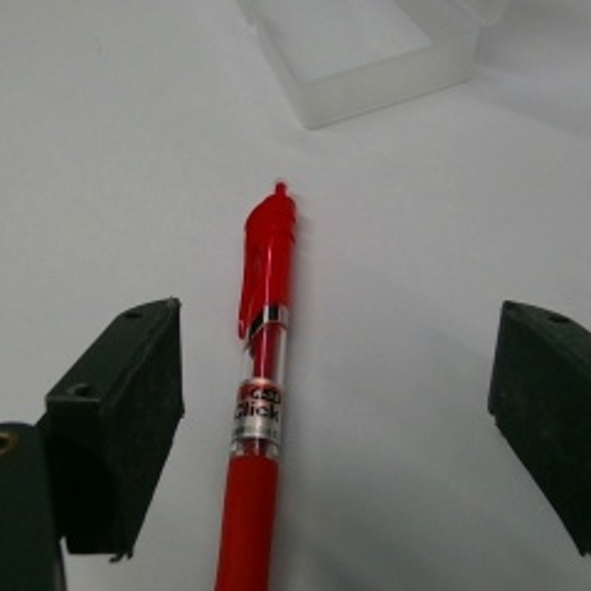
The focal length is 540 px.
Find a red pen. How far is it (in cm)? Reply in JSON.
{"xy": [247, 525], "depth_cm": 11.4}
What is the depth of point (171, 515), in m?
0.13
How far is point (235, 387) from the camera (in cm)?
14.4
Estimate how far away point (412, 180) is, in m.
0.18
